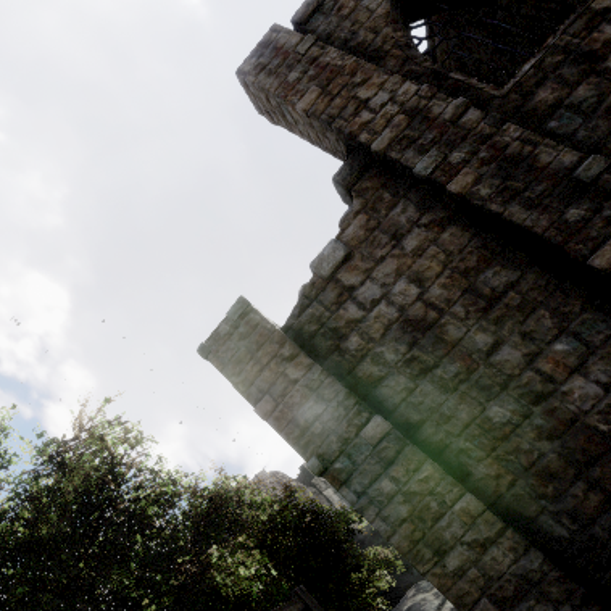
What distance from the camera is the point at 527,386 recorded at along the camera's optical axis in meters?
7.88

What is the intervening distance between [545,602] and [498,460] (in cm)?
187

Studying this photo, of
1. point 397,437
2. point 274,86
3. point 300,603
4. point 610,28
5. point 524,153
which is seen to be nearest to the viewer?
point 300,603

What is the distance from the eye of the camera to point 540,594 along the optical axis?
21.8 ft

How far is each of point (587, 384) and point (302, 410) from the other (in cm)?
399

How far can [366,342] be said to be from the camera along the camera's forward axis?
8.85 metres

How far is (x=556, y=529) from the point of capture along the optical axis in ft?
23.3

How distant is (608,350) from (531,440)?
158 centimetres

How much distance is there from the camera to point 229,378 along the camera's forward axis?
9.16 m

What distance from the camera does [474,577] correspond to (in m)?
6.90

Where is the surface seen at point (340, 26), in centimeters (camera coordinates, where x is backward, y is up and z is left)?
(-1167, 551, -59)

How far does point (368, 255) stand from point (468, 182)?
1.83m

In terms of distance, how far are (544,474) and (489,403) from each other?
1181 millimetres

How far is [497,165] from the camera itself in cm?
890

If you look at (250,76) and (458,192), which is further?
(250,76)

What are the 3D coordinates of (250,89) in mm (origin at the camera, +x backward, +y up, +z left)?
(-12002, 4581, 1286)

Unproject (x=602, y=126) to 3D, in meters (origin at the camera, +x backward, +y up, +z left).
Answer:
(-8.97, 2.53, -4.30)

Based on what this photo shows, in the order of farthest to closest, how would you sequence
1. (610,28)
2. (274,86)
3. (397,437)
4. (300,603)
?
1. (274,86)
2. (610,28)
3. (397,437)
4. (300,603)

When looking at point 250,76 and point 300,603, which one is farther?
point 250,76

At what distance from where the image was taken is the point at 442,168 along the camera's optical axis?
9.21 meters

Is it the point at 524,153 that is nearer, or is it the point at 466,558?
the point at 466,558

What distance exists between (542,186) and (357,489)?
17.2 feet

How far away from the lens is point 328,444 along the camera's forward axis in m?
8.14
